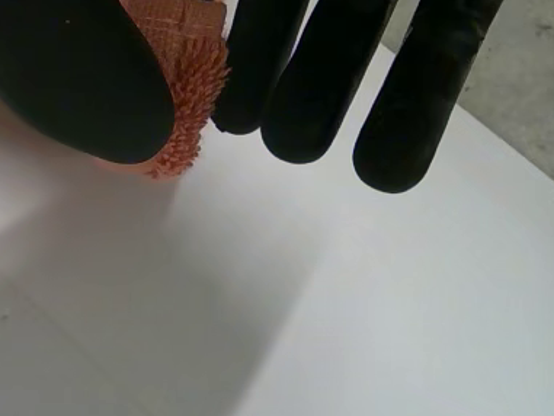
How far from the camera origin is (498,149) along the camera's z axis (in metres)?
0.589

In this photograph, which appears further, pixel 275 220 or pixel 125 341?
pixel 275 220

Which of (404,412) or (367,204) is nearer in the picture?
(404,412)

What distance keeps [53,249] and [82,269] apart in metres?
0.011

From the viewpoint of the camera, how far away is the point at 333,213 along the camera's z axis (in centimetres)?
29.7

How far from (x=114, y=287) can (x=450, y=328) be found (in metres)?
0.174

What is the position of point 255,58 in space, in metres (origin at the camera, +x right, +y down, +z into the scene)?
(-0.005, -0.035, 0.133)

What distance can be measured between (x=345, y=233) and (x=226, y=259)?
0.085 m

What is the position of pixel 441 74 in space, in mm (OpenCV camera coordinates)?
(33, -27, 117)

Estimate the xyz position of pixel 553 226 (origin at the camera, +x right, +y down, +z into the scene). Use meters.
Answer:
(0.227, 0.014, 0.500)

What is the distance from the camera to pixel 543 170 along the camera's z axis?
630 millimetres

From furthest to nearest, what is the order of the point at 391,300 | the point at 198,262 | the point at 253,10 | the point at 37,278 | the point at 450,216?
the point at 450,216 > the point at 391,300 > the point at 198,262 > the point at 37,278 > the point at 253,10

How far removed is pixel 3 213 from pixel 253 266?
0.099 metres

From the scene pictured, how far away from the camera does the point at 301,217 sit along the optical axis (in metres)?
0.277

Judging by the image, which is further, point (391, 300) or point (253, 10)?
point (391, 300)

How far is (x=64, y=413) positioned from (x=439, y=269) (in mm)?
228

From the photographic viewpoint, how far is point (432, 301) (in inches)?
11.66

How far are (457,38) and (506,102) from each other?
544 millimetres

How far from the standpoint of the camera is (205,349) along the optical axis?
0.189 metres

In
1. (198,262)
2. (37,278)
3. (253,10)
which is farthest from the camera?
(198,262)

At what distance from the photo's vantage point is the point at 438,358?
0.871ft

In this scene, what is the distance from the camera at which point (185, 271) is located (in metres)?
0.207

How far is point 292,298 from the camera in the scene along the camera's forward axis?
0.233 m
